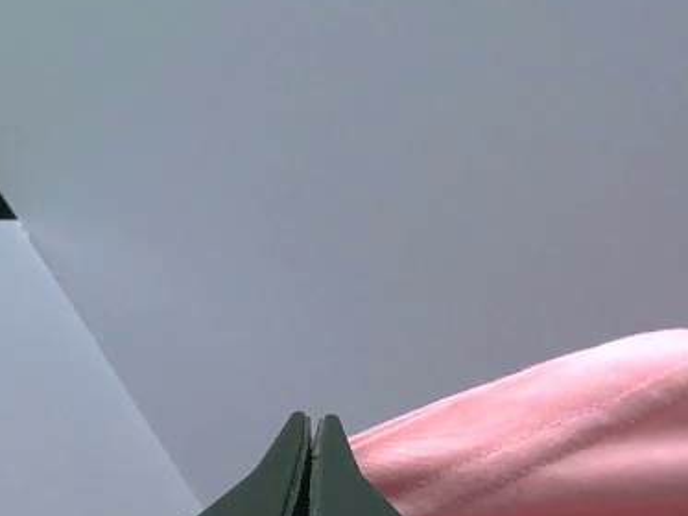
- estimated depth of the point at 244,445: 26.2 inches.
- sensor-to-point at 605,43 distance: 21.2 inches.
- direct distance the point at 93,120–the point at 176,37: 4.3 inches.
